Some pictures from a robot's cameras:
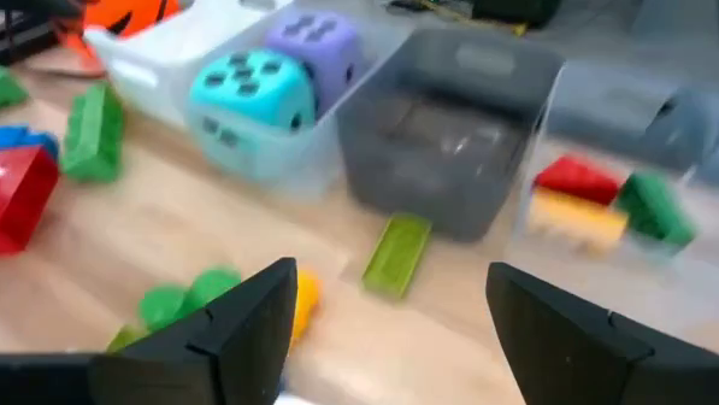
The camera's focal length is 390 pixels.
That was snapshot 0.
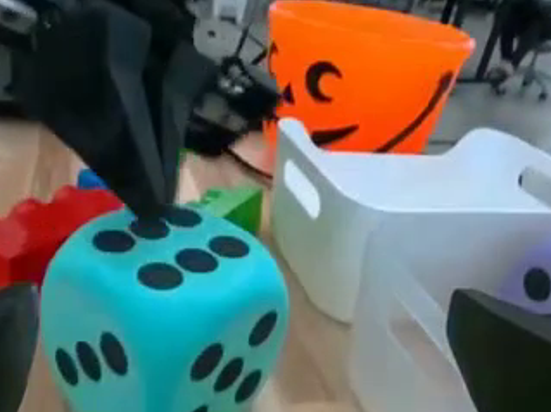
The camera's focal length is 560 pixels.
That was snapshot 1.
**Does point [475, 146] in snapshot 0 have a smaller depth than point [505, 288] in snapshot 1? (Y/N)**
N

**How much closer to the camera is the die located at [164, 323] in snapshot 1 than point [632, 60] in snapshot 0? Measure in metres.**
2.041

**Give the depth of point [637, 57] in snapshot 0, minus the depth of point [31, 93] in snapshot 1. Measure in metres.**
2.036

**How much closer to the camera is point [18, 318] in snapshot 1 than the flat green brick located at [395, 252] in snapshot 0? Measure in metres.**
0.202

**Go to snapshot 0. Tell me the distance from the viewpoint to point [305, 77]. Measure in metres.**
0.340

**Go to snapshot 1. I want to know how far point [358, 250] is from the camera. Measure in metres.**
0.312

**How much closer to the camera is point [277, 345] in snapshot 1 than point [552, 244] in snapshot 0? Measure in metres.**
0.066

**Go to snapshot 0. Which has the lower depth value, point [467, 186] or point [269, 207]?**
point [467, 186]

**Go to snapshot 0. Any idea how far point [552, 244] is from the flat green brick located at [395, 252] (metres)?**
0.117

